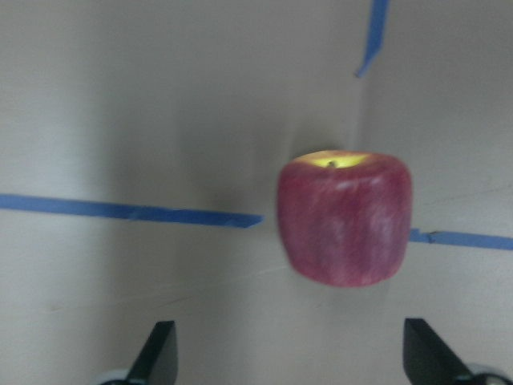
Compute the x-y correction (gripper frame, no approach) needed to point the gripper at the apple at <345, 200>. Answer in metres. To line the gripper up with the apple at <345, 200> in its own frame, it should move 0.03 metres to the right and 0.05 metres up.
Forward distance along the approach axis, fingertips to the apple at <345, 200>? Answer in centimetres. 3 centimetres more.
